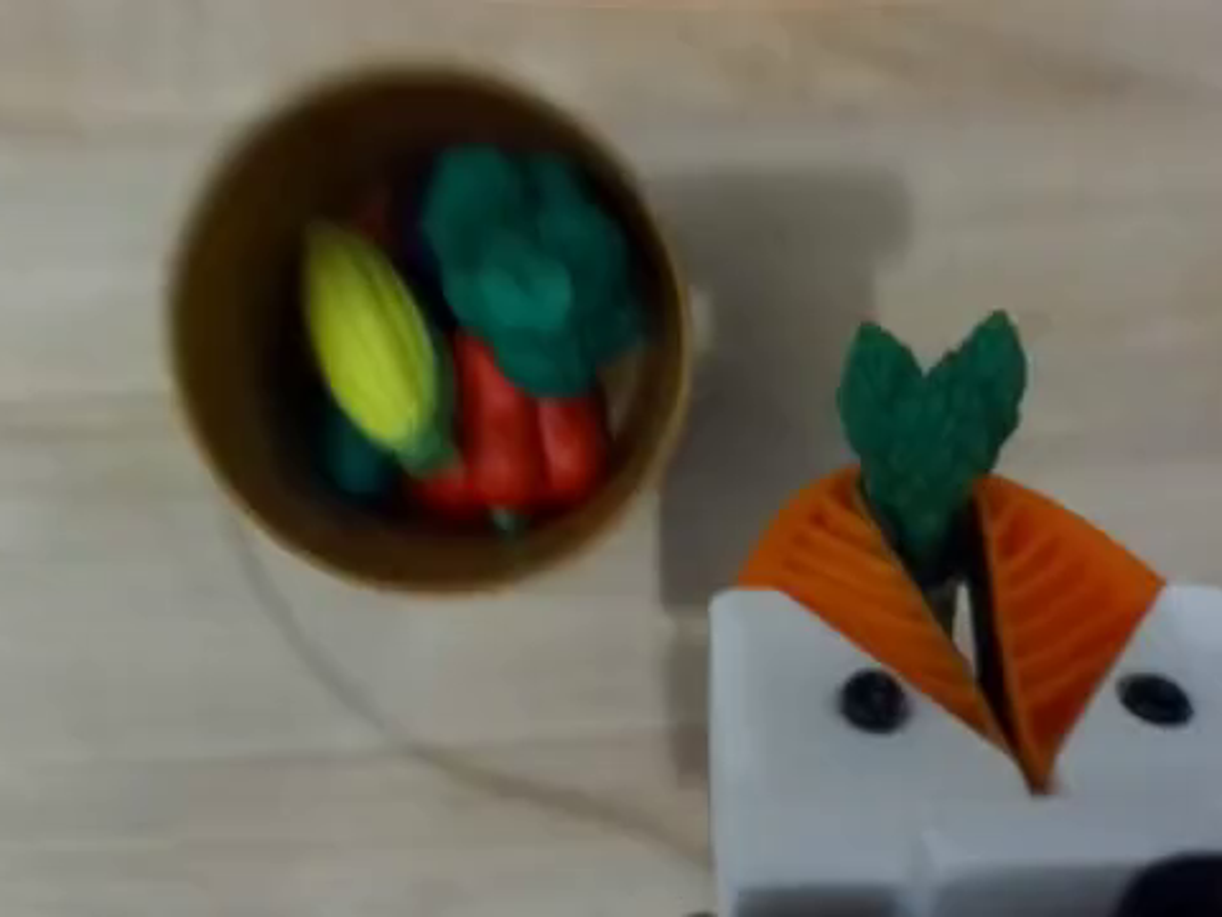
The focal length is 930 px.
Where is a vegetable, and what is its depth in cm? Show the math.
Pixel: (528, 469)
Opposite edges: (460, 425), (605, 463)
Span in the image = √((605 − 460)² + (463 − 425)²) = 150 px
Real span ≈ 4.4 cm
Depth = focal length × real span / span in the image = 930 × 4.4 / 150 = 27.3 cm
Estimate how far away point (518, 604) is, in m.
0.352
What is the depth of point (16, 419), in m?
0.332
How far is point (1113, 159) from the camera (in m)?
0.341
